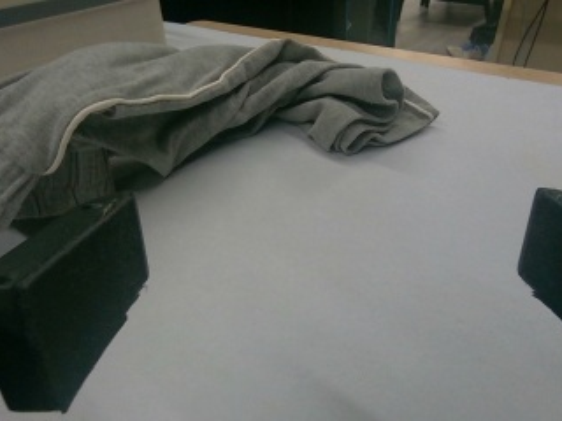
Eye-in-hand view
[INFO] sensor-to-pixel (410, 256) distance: 20.1 cm.
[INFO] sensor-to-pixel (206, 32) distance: 60.9 cm.
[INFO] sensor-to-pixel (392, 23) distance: 194.6 cm.
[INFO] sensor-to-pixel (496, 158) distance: 26.7 cm.
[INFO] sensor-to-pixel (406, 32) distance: 299.1 cm.
